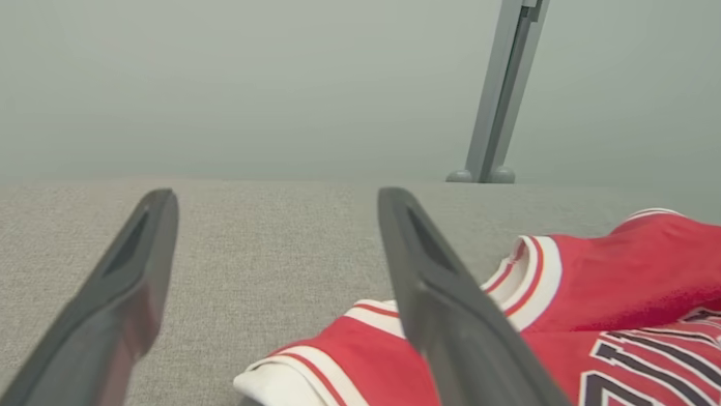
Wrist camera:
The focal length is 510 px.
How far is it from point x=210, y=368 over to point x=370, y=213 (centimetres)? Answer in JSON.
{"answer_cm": 20.0}
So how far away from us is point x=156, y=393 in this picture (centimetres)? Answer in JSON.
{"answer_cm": 25.0}
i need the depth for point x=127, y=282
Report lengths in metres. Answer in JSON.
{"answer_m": 0.076}
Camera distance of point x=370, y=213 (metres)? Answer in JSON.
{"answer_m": 0.429}
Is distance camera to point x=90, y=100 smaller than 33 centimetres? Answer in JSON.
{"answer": false}
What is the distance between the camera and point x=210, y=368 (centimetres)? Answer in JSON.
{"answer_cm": 26.7}
